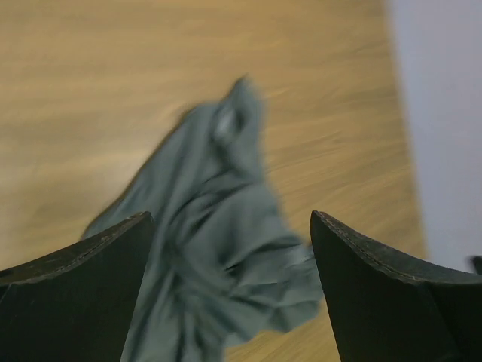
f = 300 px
The cloth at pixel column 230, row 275, left or right of the fingertips, and how much?
Answer: left 0.8 centimeters
